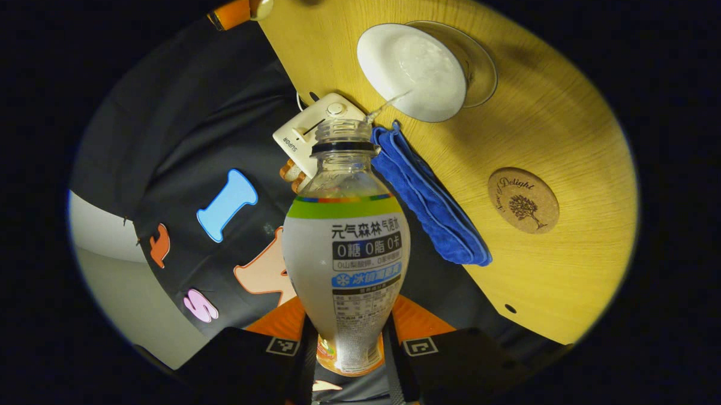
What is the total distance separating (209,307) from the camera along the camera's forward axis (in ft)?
1.483

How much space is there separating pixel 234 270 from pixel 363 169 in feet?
2.070

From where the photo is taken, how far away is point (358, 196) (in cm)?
7.7

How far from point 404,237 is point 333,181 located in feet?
0.134

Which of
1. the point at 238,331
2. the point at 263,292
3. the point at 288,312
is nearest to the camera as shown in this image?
the point at 238,331

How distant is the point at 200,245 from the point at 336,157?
727 mm

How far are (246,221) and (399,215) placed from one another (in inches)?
22.72

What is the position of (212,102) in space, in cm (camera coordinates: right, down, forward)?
(-52.9, -42.4, 44.4)

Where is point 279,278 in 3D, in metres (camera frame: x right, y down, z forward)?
(-0.237, 0.253, 0.489)

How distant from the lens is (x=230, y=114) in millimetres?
508

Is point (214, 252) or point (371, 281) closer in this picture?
point (371, 281)

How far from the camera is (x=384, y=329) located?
88 millimetres

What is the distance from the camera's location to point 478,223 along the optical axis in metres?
0.215

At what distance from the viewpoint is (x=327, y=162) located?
0.267 feet

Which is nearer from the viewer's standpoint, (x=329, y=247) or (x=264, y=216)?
(x=329, y=247)

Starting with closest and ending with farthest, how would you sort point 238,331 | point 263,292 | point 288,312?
point 238,331 → point 288,312 → point 263,292

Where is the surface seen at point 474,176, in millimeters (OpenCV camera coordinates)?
(115, -31, 167)

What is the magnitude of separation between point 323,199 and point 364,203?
0.017 metres

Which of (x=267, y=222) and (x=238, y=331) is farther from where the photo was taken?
(x=267, y=222)

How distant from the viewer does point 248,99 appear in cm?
52.4

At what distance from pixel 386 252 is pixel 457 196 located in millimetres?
194

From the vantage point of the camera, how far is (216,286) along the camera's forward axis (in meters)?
0.481

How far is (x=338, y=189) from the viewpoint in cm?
7.6
